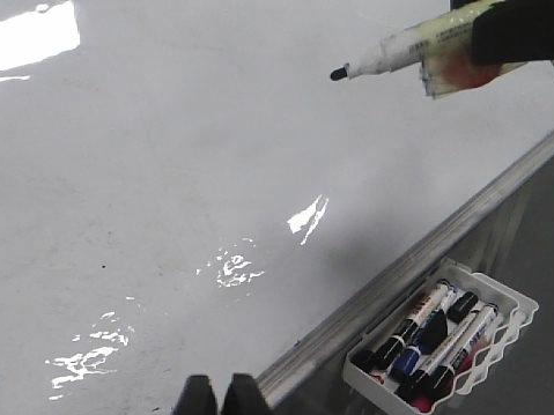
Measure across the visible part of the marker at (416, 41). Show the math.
Real span ≈ 1.4 cm
Opposite edges: (411, 27), (423, 57)
Apparent span = sqrt((423 - 411)^2 + (57 - 27)^2) = 32 px
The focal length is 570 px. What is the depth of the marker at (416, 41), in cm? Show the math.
Depth = focal length * real span / apparent span = 570 * 1.4 / 32 = 24.9 cm
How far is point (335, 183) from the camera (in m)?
0.387
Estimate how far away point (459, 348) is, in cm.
53.2
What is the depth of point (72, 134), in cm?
29.4
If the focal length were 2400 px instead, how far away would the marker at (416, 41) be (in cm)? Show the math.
Depth = focal length * real span / apparent span = 2400 * 1.4 / 32 = 105.0 cm
